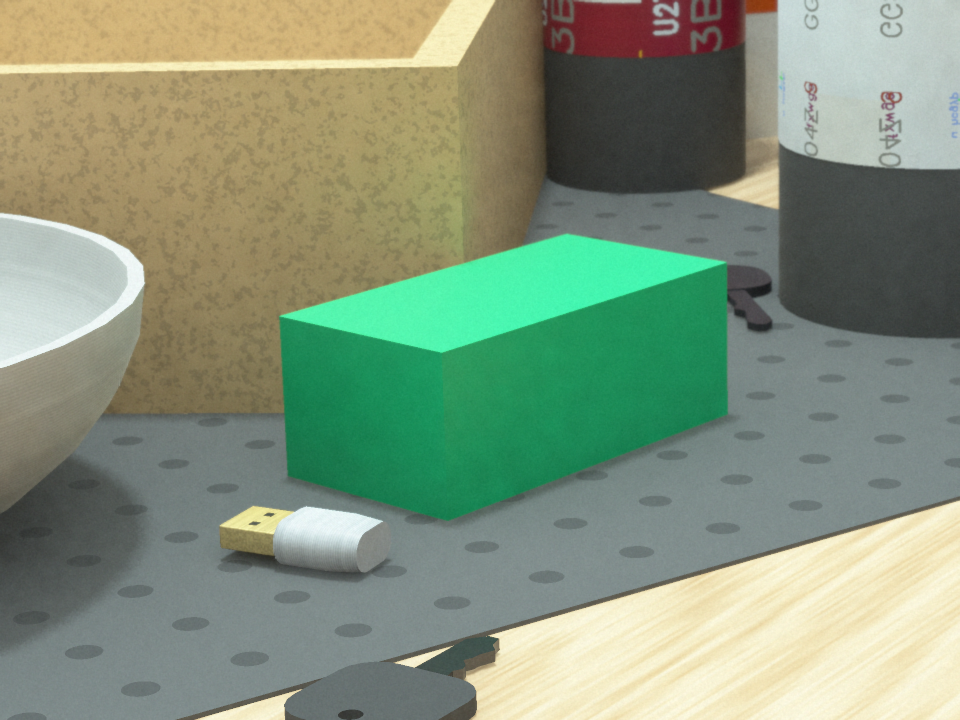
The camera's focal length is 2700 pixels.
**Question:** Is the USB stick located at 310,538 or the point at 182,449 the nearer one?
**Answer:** Going with the USB stick located at 310,538.

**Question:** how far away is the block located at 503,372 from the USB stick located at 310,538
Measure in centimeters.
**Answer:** 5.6 centimetres

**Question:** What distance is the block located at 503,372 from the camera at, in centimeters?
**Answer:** I'd say 51.6 centimetres.

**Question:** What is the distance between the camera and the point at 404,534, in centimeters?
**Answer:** It's about 50.5 centimetres away.

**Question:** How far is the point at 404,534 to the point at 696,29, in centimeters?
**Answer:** It comes to 30.6 centimetres.

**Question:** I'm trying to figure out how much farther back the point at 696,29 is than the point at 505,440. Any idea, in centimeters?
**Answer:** 25.3 centimetres.

